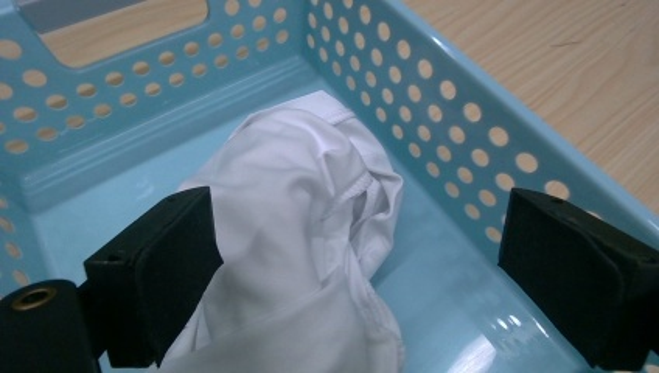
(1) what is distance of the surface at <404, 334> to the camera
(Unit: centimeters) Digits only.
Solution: 16.6
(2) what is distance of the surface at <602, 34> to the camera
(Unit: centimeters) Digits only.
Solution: 28.5
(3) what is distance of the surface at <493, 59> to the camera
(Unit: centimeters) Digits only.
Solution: 26.3
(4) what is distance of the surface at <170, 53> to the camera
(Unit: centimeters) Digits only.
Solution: 19.1
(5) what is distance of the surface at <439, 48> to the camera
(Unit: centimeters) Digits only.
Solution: 14.5
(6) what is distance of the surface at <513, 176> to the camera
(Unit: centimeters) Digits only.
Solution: 14.3
